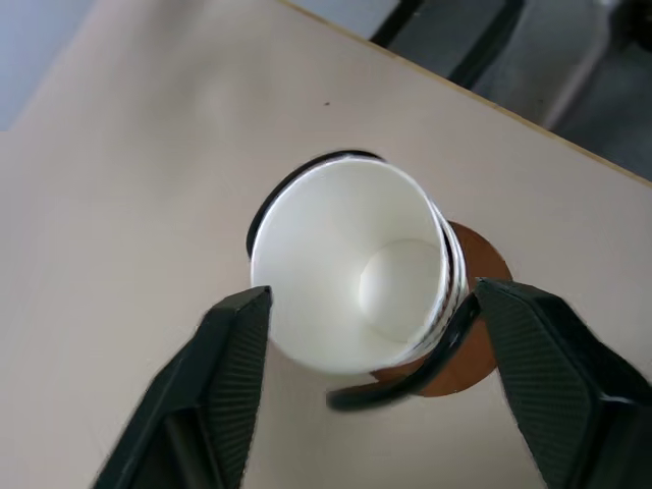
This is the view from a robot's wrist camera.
Distance of the spot at (351, 70) from the lens? No need to be exact. Don't use digits. eleven inches
How far away does the spot at (517, 304) sit from the point where this was shot? No need to be exact. Don't use digits. three inches
From the camera, how far is the spot at (513, 153)? No need to be exact. Don't use digits. nine inches
Using depth, how far is the spot at (355, 288) from the spot at (517, 304)? No need to be exact. Don't use digits. six inches
Camera distance of the spot at (355, 288)? No need to be exact. Don't use digits. nine inches
Is the spot at (384, 87) nearer the camera than the spot at (228, 470), or is it the reverse? the spot at (228, 470)
